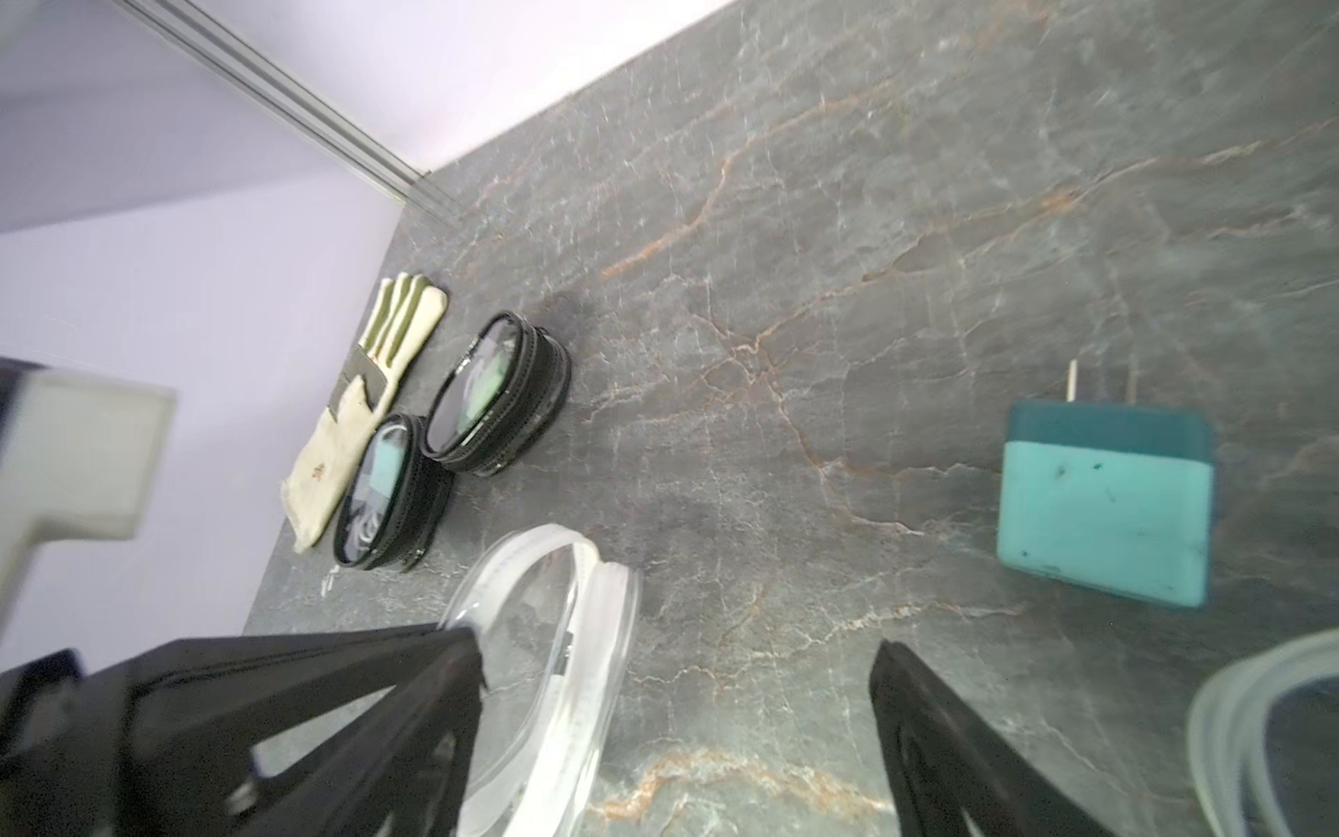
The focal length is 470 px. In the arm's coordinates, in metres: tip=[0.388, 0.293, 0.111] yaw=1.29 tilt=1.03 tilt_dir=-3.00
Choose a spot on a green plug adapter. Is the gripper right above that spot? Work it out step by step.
Green plug adapter: at (1109, 469)
Where the gripper would land: (827, 661)
Offset right in the image ≈ 0.088 m
Offset up in the image ≈ 0.044 m
Image right, in the arm's axes = (cos(yaw), sin(yaw)) = (cos(1.29), sin(1.29)) = (0.277, 0.961)
Image up, in the arm's axes = (-sin(yaw), cos(yaw)) = (-0.961, 0.277)
Move = offset right * image right + offset up * image up = 0.088 * (0.277, 0.961) + 0.044 * (-0.961, 0.277) = (-0.018, 0.097) m
Target = tip + move = (0.388, 0.293) + (-0.018, 0.097) = (0.370, 0.390) m
Distance to move = sqrt((-0.018)^2 + 0.097^2) = 0.099 m
Lined up (within 0.02 m)? 0.099 >= 0.02, so no
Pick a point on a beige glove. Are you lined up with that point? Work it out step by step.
Beige glove: at (411, 303)
Where the gripper would land: (827, 661)
Offset right in the image ≈ -0.347 m
Offset up in the image ≈ 0.272 m
Image right, in the arm's axes = (cos(yaw), sin(yaw)) = (cos(1.29), sin(1.29)) = (0.277, 0.961)
Image up, in the arm's axes = (-sin(yaw), cos(yaw)) = (-0.961, 0.277)
Move = offset right * image right + offset up * image up = -0.347 * (0.277, 0.961) + 0.272 * (-0.961, 0.277) = (-0.358, -0.258) m
Target = tip + move = (0.388, 0.293) + (-0.358, -0.258) = (0.030, 0.035) m
Distance to move = sqrt((-0.358)^2 + (-0.258)^2) = 0.441 m
Lined up (within 0.02 m)? 0.441 >= 0.02, so no
